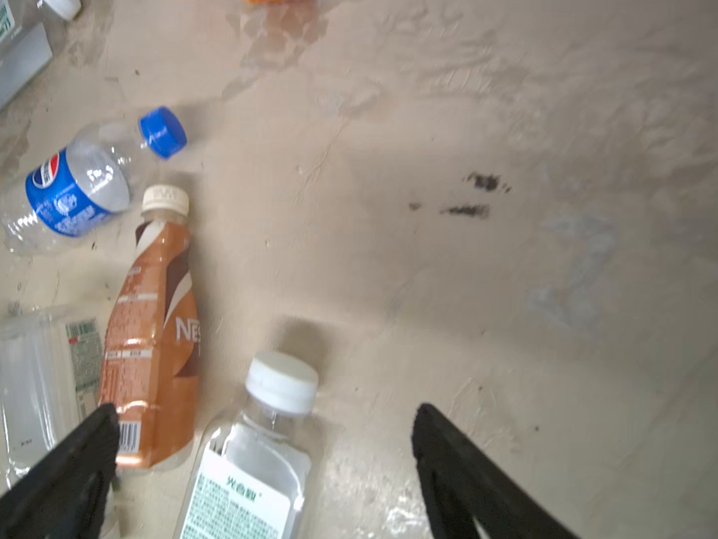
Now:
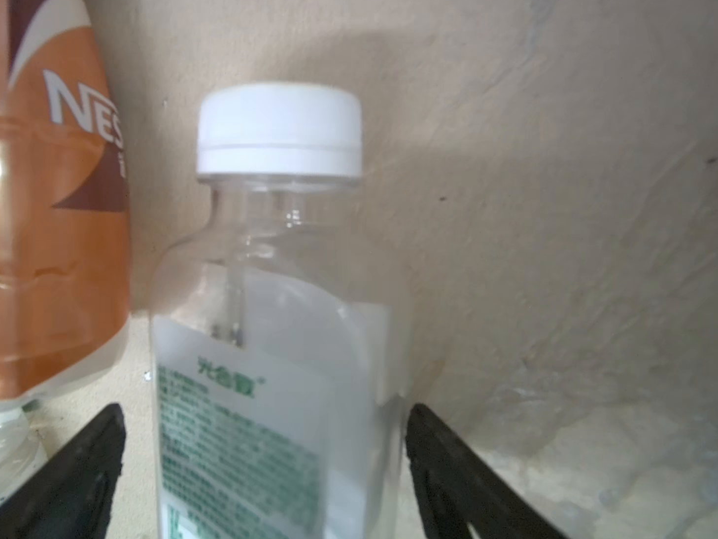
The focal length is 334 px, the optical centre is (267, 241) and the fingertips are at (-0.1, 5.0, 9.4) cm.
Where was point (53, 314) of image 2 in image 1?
[166, 429]
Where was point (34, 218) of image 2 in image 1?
[165, 383]
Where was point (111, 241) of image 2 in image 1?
[191, 392]
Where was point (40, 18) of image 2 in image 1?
[176, 294]
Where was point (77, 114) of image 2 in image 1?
[185, 333]
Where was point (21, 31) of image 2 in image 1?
[169, 302]
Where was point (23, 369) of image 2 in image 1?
[152, 456]
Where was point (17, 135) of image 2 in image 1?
[163, 347]
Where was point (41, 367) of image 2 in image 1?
[158, 456]
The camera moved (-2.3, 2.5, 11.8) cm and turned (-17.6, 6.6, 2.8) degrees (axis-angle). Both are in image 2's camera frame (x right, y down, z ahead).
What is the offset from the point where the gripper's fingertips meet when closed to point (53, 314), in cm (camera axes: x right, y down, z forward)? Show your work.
In image 1: (166, 429)
Lens distortion: small
With the camera's turn undone = (166, 429) rotated by (17.6, -6.6, -2.8) degrees = (143, 320)
Shift in x = 143 − 53 = 90 px
Pixels from centre = 143 − 267 = -124 px
Depth = (focal length × move right − pixels from centre × move ahead) / shift = (334 × (-2.3) − (-124) × 11.8) / 90 = (-768.2 − (-1463.2)) / 90 = 695 / 90 = 7.7 cm
Right of the camera = (x − centre x) × depth / focal length = (53 − 267) × 7.7 / 334 = -4.9 cm
Down from the camera = (y − centre y) × depth / focal length = (314 − 241) × 7.7 / 334 = 1.7 cm
Offset = (right, down, depth) − fingertips = (-4.9, 1.7, 7.7) − (-0.1, 5.0, 9.4) = (-4.8, -3.3, -1.7) cm
Between the fingers? no
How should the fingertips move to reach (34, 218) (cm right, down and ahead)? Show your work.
In image 1: (165, 383)
Lens distortion: small
With the camera's turn undone = (165, 383) rotated by (17.6, -6.6, -2.8) degrees = (136, 281)
Shift in x = 136 − 34 = 102 px
Pixels from centre = 136 − 267 = -131 px
Depth = (focal length × move right − pixels from centre × move ahead) / shift = (334 × (-2.3) − (-131) × 11.8) / 102 = (-768.2 − (-1545.8)) / 102 = 777.6 / 102 = 7.6 cm
Right of the camera = (x − centre x) × depth / focal length = (34 − 267) × 7.6 / 334 = -5.3 cm
Down from the camera = (y − centre y) × depth / focal length = (218 − 241) × 7.6 / 334 = -0.5 cm
Offset = (right, down, depth) − fingertips = (-5.3, -0.5, 7.6) − (-0.1, 5.0, 9.4) = (-5.2, -5.5, -1.8) cm
Between the fingers? no
